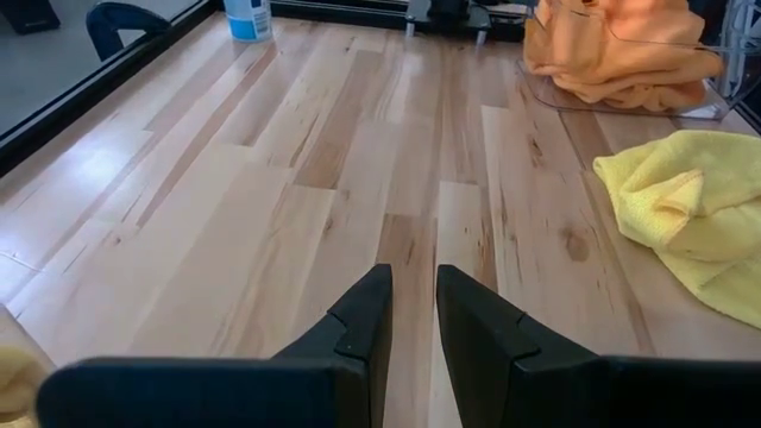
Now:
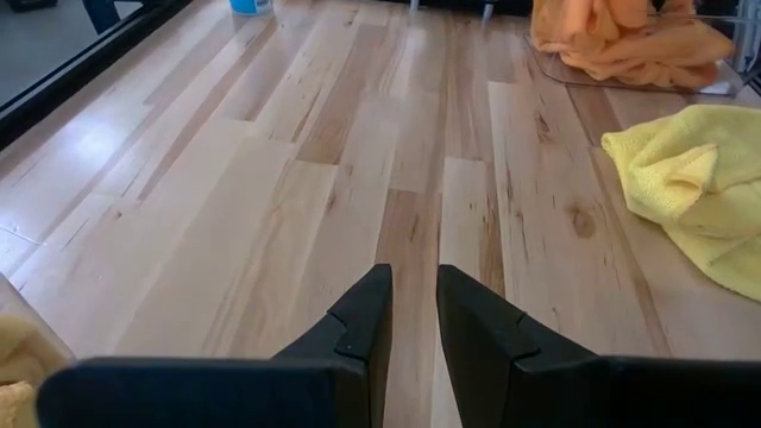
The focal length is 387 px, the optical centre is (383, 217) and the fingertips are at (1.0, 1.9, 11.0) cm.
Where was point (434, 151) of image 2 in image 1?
[429, 176]
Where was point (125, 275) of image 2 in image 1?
[123, 300]
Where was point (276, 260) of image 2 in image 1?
[273, 286]
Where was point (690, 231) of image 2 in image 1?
[679, 255]
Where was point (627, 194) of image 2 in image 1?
[618, 218]
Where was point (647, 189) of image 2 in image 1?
[637, 214]
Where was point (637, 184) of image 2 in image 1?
[628, 209]
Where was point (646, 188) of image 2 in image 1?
[636, 213]
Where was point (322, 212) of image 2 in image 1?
[320, 236]
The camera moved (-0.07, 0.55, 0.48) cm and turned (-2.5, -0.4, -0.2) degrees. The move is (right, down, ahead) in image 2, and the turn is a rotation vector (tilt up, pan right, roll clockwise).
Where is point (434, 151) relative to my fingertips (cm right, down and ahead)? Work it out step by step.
Match in image 1: (429, 176)
Lens distortion: small
Corrected for the turn = (429, 176) rotated by (2.5, 0.4, 0.2) degrees = (432, 159)
Disparity in y = 159 - 151 = 8 px, too small to triangulate
Depth: about 34.5 cm
Right of the camera = (x - centre x) * depth / focal length = (434 - 383) * 34.5 / 387 = 4.5 cm
Down from the camera = (y - centre y) * depth / focal length = (151 - 217) * 34.5 / 387 = -5.9 cm
From the fingertips = (right, down, depth) - fingertips = (4.5, -5.9, 34.5) - (1.0, 1.9, 11.0) = (3.5, -7.8, 23.5) cm
If I closed now, would that point be between the fingertips? no
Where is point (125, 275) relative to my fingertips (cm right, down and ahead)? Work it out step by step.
Match in image 1: (123, 300)
Lens distortion: small
Corrected for the turn = (123, 300) rotated by (2.5, 0.4, 0.2) degrees = (129, 281)
Disparity in y = 281 - 275 = 6 px, too small to triangulate
Depth: about 24.5 cm
Right of the camera: about -16.5 cm
Down from the camera: about 3.7 cm
From the fingertips = (right, down, depth) - fingertips = (-16.5, 3.7, 24.5) - (1.0, 1.9, 11.0) = (-17.5, 1.8, 13.5) cm
If I closed now, would that point be between the fingertips? no
